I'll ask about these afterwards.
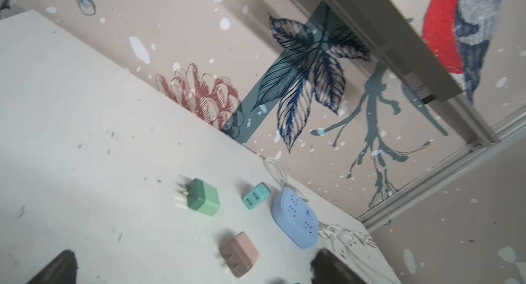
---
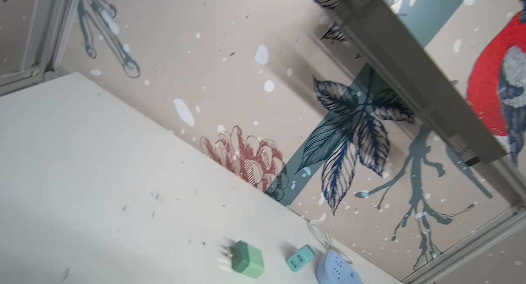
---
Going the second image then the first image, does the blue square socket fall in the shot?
no
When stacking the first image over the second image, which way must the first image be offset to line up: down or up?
down
